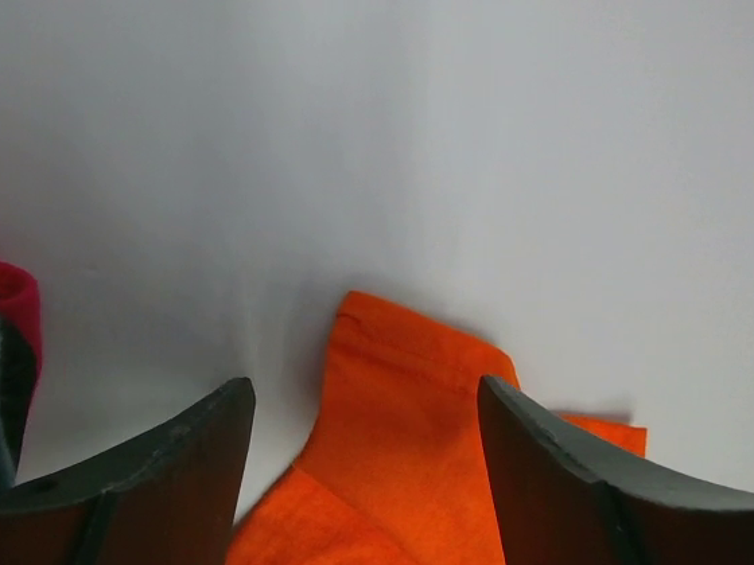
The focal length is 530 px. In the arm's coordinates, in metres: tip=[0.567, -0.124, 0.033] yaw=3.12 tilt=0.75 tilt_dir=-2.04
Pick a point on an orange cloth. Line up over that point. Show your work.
Orange cloth: pixel (369, 548)
Spot straight below the gripper: (341, 369)
Error right in the picture ≈ 0.009 m
Error up in the picture ≈ -0.065 m
Picture right, in the arm's axes = (cos(yaw), sin(yaw)) = (cos(3.12), sin(3.12)) = (-1.000, 0.022)
Picture up, in the arm's axes = (-sin(yaw), cos(yaw)) = (-0.022, -1.000)
Move = error right · picture right + error up · picture up = 0.009 · (-1.000, 0.022) + (-0.065) · (-0.022, -1.000) = (-0.008, 0.065) m
Goal = tip + move = (0.567, -0.124) + (-0.008, 0.065) = (0.559, -0.059) m
Distance to move = √((-0.008)² + 0.065²) = 0.065 m
Already lined up (within 0.02 m)? 0.065 ≥ 0.02, so no
